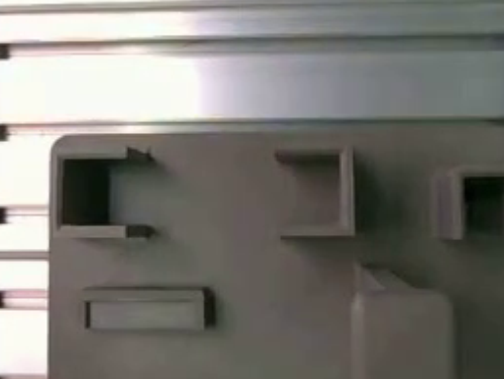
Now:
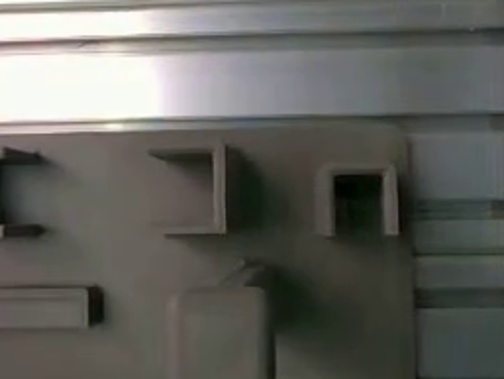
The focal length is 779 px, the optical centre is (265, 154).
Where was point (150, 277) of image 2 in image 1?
[263, 279]
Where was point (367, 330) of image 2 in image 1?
[483, 334]
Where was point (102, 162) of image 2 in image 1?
[214, 162]
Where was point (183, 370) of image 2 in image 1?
[371, 373]
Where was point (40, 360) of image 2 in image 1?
[150, 362]
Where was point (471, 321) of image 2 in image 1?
out of view
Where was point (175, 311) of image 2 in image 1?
[362, 313]
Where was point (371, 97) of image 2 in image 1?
[485, 100]
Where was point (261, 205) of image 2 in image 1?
[376, 207]
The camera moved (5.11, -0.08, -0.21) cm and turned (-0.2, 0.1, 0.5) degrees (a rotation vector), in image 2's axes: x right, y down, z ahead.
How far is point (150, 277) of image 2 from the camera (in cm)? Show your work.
In image 1: (263, 279)
Lens distortion: small
Without the rotation = (263, 279) rotated by (0.2, -0.1, -0.5) degrees = (263, 276)
Disparity in x = 263 - 150 = 113 px
Pixels from centre = 263 - 265 = -2 px
Depth = (focal length * move right - pixels from centre * move ahead) / disparity = (779 * 5.11 - (-2) * (-0.21)) / 113 = (3980.69 - 0.42) / 113 = 3980.27 / 113 = 35.2 cm
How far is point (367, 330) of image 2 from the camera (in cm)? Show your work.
In image 1: (483, 334)
Lens distortion: small
Without the rotation = (483, 334) rotated by (0.2, -0.1, -0.5) degrees = (483, 329)
Disparity in x = 483 - 367 = 116 px
Pixels from centre = 483 - 265 = 218 px
Depth = (focal length * move right - pixels from centre * move ahead) / disparity = (779 * 5.11 - 218 * (-0.21)) / 116 = (3980.69 - (-45.78)) / 116 = 4026.47 / 116 = 34.7 cm
